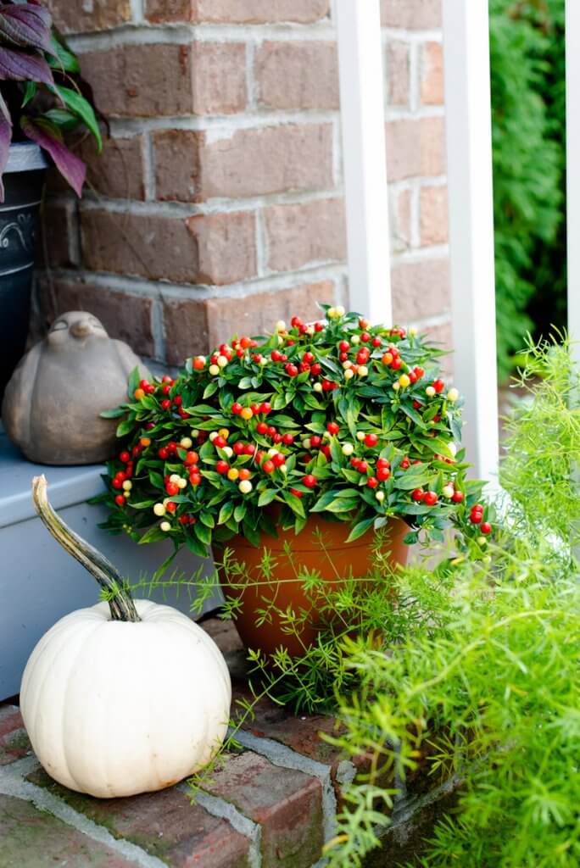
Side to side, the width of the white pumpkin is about 139 millimetres.
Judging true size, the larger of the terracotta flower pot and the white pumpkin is the white pumpkin.
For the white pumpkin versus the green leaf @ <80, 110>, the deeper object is the green leaf.
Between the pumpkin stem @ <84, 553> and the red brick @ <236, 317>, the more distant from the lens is the red brick.
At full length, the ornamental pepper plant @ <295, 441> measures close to 258 millimetres.
